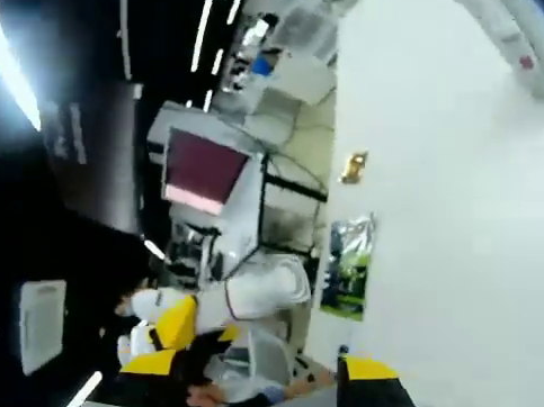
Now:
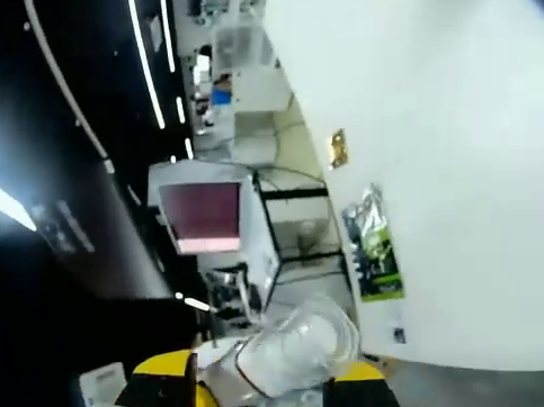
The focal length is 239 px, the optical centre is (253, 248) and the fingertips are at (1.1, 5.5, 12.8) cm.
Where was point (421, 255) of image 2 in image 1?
[391, 291]
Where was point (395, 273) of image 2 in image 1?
[360, 298]
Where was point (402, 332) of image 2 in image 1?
[347, 350]
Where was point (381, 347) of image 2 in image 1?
[322, 357]
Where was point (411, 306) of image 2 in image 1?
[365, 331]
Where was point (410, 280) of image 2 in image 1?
[372, 309]
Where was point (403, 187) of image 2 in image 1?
[400, 228]
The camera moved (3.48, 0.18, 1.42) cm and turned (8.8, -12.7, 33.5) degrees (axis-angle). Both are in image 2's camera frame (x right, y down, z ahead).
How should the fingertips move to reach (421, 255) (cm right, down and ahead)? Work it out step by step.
Match in image 1: (391, 291)
Lens distortion: too large to triangulate
Estimated depth ≈ 21.4 cm
Right of the camera ≈ 18.3 cm
Down from the camera ≈ 0.8 cm
Offset = (right, down, depth) - fingertips = (18.3, 0.8, 21.4) - (1.1, 5.5, 12.8) = (17.2, -4.7, 8.6) cm
Would the fingertips close on that exact spot? no
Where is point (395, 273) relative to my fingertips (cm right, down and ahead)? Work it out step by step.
Match in image 1: (360, 298)
Lens distortion: too large to triangulate
Estimated depth ≈ 26.0 cm
Right of the camera ≈ 17.7 cm
Down from the camera ≈ 3.2 cm
Offset = (right, down, depth) - fingertips = (17.7, 3.2, 26.0) - (1.1, 5.5, 12.8) = (16.6, -2.3, 13.2) cm
Would the fingertips close on that exact spot? no
